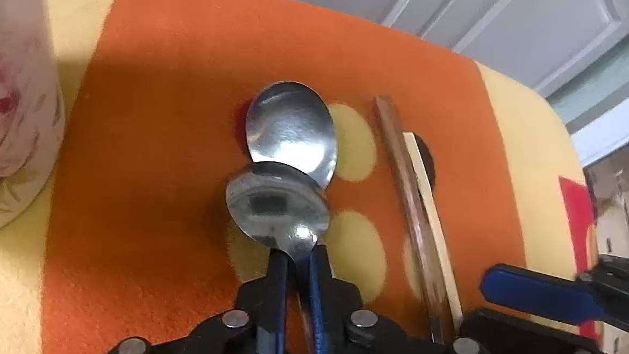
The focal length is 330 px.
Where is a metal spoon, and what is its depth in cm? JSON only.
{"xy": [289, 122], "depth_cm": 13.8}
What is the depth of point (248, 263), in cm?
12.5
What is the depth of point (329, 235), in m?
0.139
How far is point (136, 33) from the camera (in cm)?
14.8
